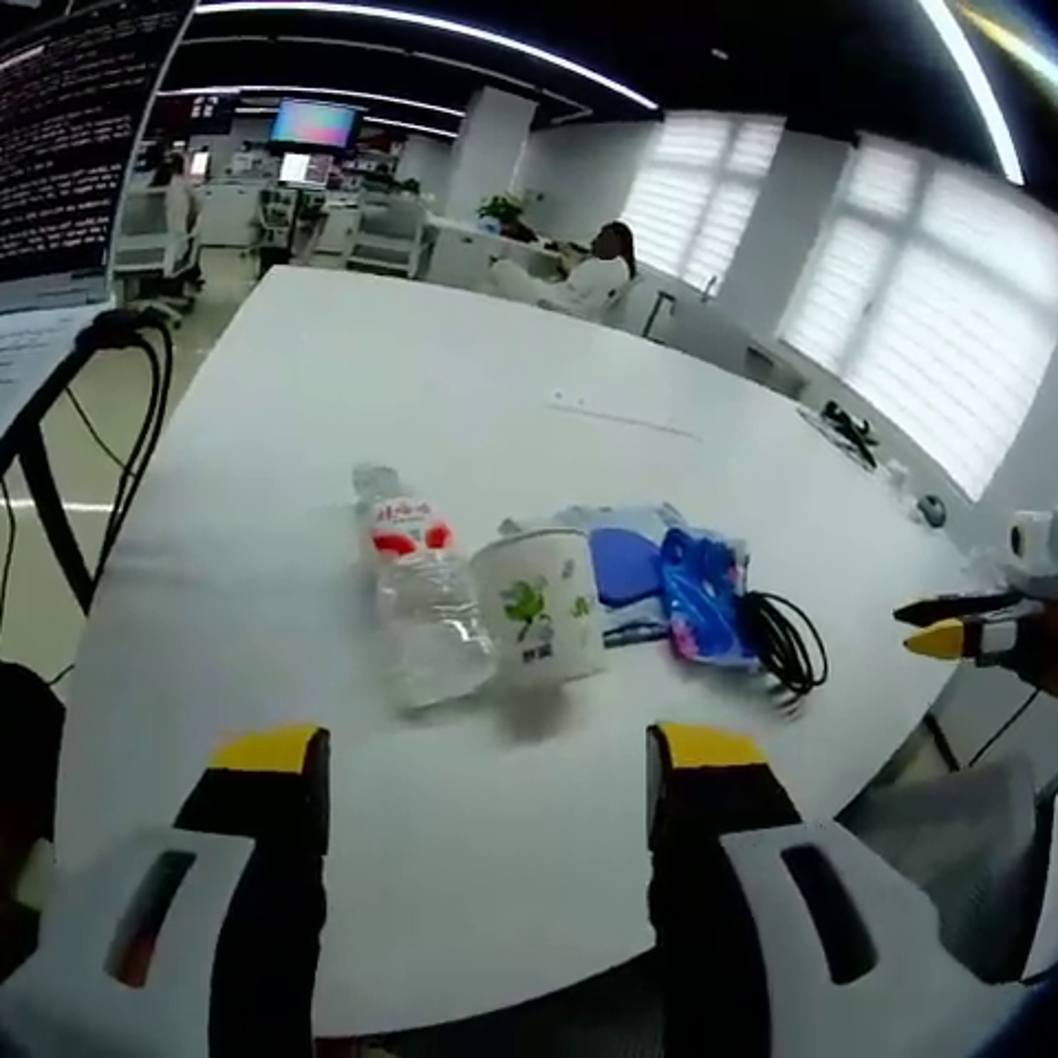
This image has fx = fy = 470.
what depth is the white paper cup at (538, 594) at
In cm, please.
24.5 cm
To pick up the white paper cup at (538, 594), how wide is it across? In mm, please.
63 mm
